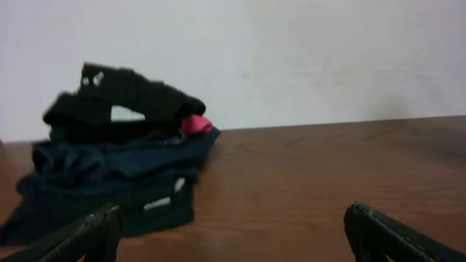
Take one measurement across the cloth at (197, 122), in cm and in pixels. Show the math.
Physical size ≈ 3.3 cm
Endpoints: (197, 115), (197, 133)
Size in the image = 133 − 115 = 18 px
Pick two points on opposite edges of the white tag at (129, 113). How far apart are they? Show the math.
Physical size ≈ 4.2 cm
Endpoints: (111, 113), (141, 113)
Size in the image = 141 − 111 = 30 px
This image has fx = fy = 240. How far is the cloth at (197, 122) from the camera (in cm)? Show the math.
Depth = focal length × physical size / size in the image = 240 × 3.3 / 18 = 44.0 cm
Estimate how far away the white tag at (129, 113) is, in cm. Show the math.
Depth = focal length × physical size / size in the image = 240 × 4.2 / 30 = 33.6 cm
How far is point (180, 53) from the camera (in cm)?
54.7
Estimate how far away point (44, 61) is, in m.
0.528
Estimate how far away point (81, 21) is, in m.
0.506
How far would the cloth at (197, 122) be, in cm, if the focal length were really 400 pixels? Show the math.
Depth = focal length × physical size / size in the image = 400 × 3.3 / 18 = 73.3 cm
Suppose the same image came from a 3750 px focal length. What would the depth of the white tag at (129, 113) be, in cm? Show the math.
Depth = focal length × physical size / size in the image = 3750 × 4.2 / 30 = 525.0 cm
